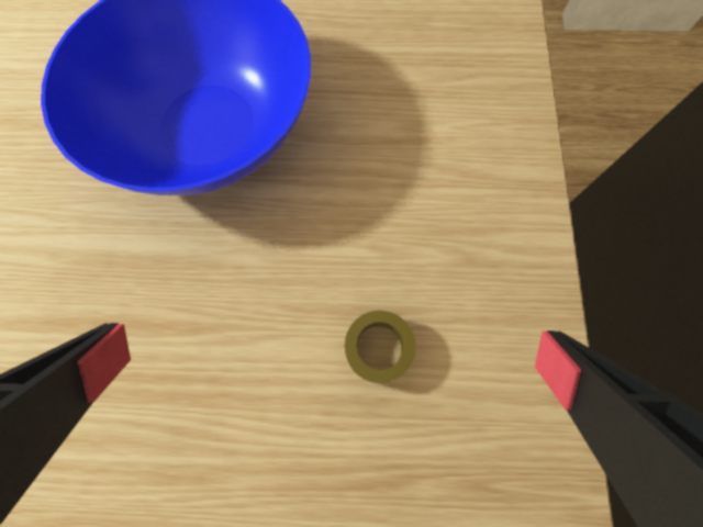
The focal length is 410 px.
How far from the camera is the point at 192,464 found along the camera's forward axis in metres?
0.276

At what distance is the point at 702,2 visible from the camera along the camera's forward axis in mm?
1349

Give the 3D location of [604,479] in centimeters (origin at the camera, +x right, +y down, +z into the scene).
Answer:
(16.5, 14.1, 26.9)

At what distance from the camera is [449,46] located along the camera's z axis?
1.242ft

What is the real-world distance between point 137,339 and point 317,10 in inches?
13.24

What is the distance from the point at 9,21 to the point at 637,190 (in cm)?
96.9

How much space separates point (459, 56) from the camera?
0.375 m

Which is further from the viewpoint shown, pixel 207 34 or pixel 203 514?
pixel 207 34

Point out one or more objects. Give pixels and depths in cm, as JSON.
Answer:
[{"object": "bowl", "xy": [176, 91], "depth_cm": 36.2}]

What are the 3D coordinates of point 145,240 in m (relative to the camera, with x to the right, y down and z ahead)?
(-0.163, -0.018, 0.325)

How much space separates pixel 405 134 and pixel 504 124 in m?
0.085

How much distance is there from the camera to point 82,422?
28.5 cm

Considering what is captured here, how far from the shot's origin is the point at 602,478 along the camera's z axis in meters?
0.269

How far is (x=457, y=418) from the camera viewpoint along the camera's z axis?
0.282 meters

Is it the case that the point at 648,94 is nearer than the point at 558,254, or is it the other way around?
the point at 558,254

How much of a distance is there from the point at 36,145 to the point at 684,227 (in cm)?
87.6

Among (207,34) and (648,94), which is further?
(648,94)

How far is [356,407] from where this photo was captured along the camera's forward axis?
285 millimetres
